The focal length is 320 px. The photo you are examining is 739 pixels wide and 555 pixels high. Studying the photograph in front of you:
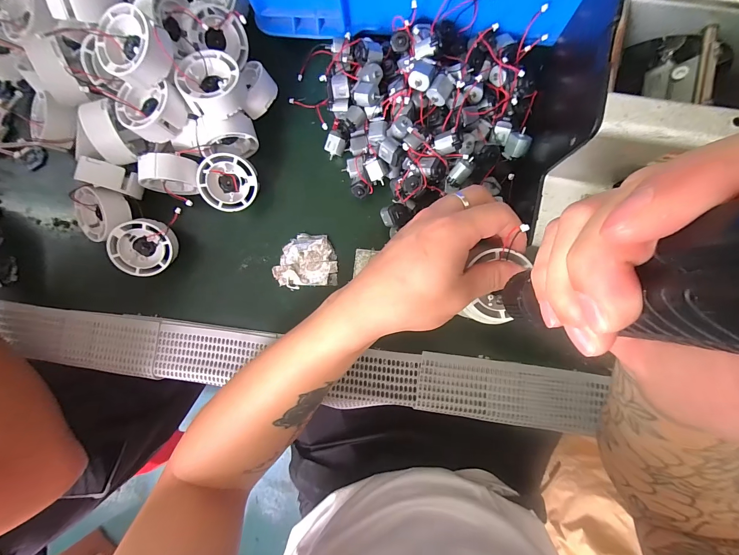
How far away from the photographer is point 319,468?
0.415 meters

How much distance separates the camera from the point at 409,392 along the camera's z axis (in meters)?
0.322

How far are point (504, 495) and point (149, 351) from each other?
0.423 m

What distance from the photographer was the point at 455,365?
12.68 inches

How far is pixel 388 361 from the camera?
1.073 ft

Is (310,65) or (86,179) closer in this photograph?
(86,179)

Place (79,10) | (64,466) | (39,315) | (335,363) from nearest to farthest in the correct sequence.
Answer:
(335,363) → (79,10) → (64,466) → (39,315)

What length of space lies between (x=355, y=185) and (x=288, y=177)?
0.086 m

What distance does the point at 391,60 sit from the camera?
312 millimetres

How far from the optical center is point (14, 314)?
14.02 inches

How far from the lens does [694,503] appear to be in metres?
0.204

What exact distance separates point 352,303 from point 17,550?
55.7 cm

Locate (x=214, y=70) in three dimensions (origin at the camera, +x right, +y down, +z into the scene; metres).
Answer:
(-0.142, -0.188, 0.292)

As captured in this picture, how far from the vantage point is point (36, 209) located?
36.0 centimetres

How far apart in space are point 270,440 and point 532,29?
42.4 cm

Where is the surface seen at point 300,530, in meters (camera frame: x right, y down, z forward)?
(-0.082, 0.298, 0.379)

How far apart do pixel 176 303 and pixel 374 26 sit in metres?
0.351

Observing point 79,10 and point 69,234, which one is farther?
point 69,234

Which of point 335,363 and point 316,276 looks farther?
point 316,276

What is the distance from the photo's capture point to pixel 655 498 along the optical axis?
222mm

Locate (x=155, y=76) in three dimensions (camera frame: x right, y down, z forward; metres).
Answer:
(-0.181, -0.170, 0.271)

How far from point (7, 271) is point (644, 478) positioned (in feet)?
2.041

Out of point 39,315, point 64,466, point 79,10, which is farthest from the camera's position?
point 39,315
